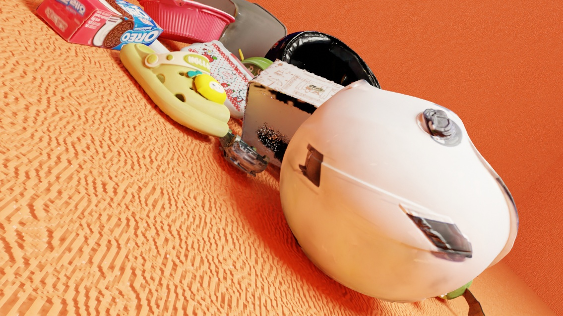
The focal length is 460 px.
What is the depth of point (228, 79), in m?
0.747
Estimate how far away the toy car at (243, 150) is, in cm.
59.5
